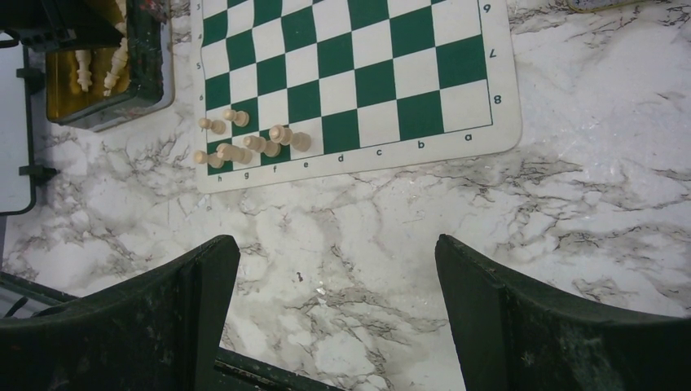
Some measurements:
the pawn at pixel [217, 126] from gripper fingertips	28.6 centimetres.
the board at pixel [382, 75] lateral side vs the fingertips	Right.
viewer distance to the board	31.2 centimetres.
